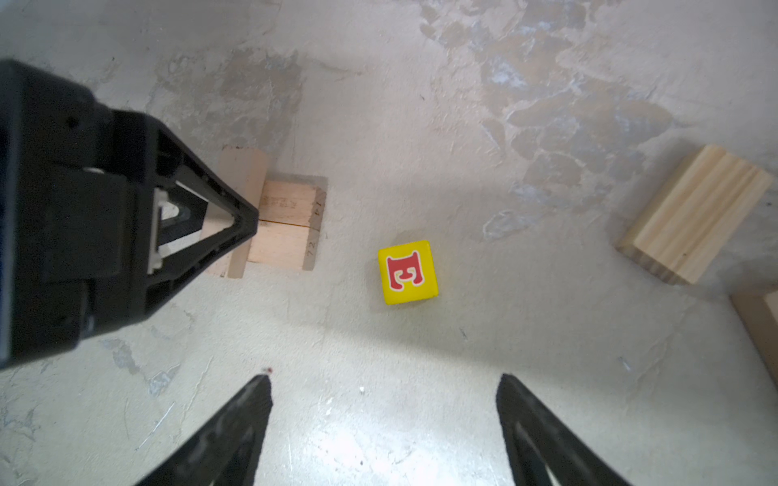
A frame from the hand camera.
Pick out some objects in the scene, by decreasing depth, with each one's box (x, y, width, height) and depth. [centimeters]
- wooden block: [259, 180, 67, 50], 17.2 cm
- wooden block: [248, 221, 72, 49], 16.7 cm
- yellow cube: [378, 241, 61, 64], 14.6 cm
- wooden block: [617, 145, 156, 139], 12.9 cm

